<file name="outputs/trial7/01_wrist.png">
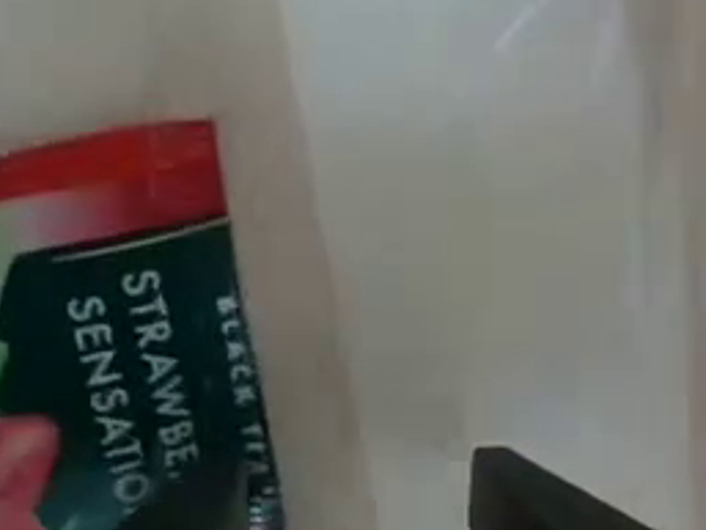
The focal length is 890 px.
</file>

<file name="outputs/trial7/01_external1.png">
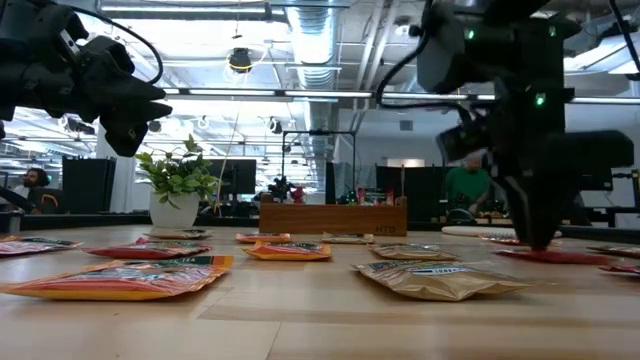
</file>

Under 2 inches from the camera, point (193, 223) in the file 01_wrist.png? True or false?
false
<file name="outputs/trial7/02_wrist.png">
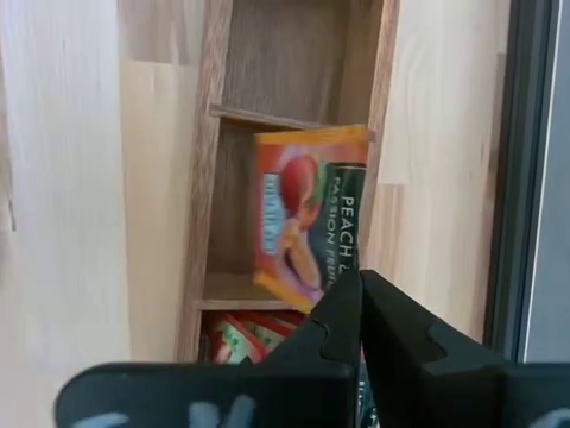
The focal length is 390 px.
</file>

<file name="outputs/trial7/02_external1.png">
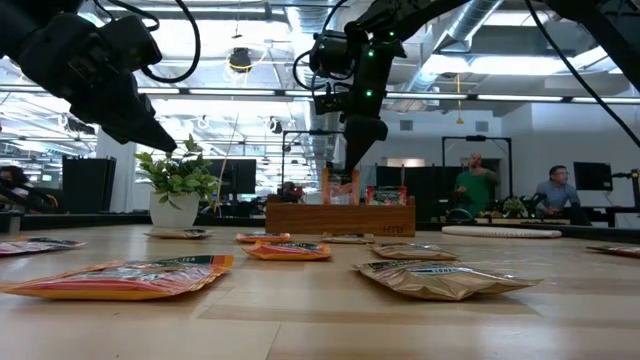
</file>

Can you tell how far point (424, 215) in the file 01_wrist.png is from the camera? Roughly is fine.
approximately 4 inches
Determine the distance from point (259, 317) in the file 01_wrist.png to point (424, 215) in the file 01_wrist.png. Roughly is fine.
approximately 1 inch
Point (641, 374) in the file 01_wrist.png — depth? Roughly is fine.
approximately 5 inches
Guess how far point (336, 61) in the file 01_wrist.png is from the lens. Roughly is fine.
approximately 4 inches
